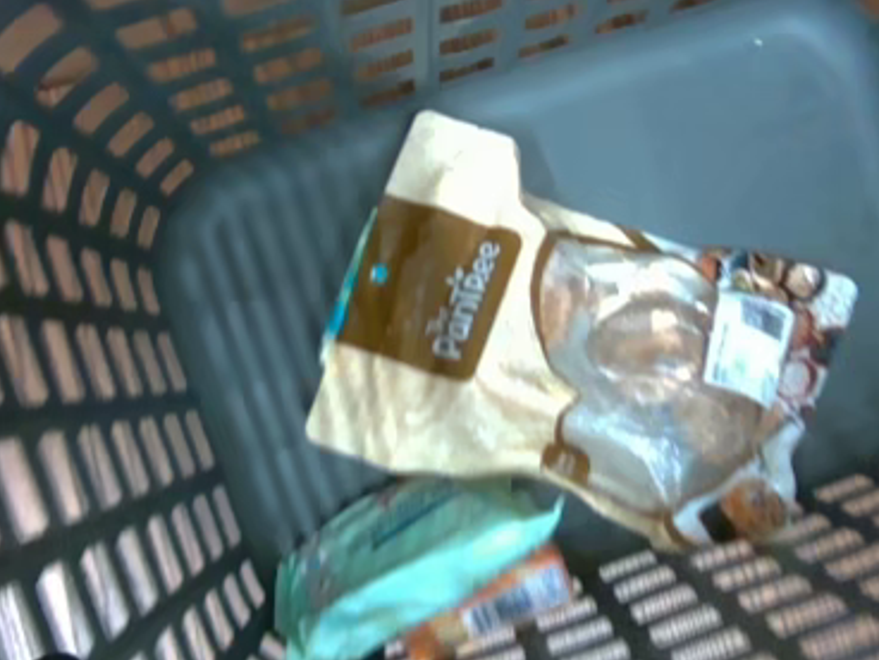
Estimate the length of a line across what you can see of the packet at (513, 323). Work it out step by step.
Real size ≈ 22.2 cm
Edge pixels: (349, 271), (808, 418)
Size in pixels = √((808 − 349)² + (418 − 271)²) = 482 px
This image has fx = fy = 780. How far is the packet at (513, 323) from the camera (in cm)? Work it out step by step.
Depth = focal length × real size / size in pixels = 780 × 22.2 / 482 = 35.9 cm
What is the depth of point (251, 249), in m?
0.358
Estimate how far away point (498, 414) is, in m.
0.323
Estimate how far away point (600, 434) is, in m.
0.343
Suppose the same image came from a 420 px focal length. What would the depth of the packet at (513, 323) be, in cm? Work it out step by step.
Depth = focal length × real size / size in pixels = 420 × 22.2 / 482 = 19.3 cm
